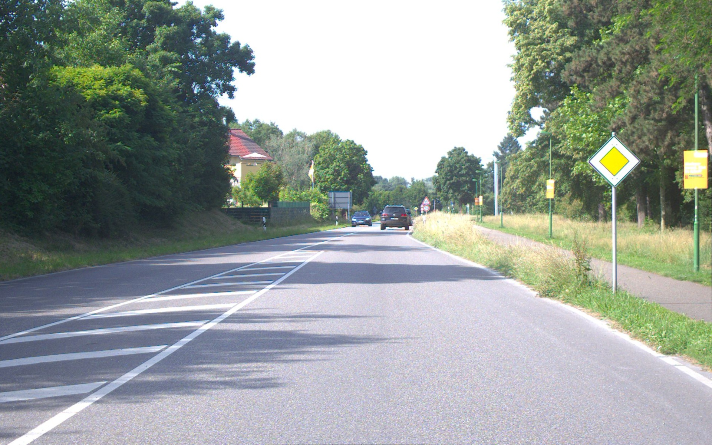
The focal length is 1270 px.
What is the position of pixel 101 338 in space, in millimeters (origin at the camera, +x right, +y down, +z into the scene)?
(-2941, 1389, 14815)

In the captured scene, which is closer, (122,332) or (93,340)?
(93,340)

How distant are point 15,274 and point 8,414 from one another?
19.4 meters

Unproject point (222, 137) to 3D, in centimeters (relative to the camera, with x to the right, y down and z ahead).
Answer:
(-747, -456, 7220)

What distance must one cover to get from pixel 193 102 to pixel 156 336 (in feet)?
149

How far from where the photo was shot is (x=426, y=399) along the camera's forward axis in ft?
34.0

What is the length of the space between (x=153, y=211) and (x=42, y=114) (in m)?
16.1

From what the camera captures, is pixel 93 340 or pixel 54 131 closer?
pixel 93 340

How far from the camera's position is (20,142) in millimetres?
40622

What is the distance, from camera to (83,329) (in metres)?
16.0

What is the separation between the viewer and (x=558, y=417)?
9497 mm

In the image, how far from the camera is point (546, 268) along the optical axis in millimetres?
23711

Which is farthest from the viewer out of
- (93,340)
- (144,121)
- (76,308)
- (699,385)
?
(144,121)

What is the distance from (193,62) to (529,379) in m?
57.3

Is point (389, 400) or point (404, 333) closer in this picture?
point (389, 400)

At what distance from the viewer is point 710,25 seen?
927 inches

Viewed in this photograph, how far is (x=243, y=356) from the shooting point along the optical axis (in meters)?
13.1

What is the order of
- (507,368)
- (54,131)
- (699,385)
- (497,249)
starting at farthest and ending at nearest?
1. (54,131)
2. (497,249)
3. (507,368)
4. (699,385)

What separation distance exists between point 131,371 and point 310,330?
4272mm

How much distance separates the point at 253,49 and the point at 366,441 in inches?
2366

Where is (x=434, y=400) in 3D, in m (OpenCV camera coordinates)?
(0.65, 1.46, 10.25)

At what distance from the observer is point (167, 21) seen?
66441 mm

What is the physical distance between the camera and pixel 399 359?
42.6 ft
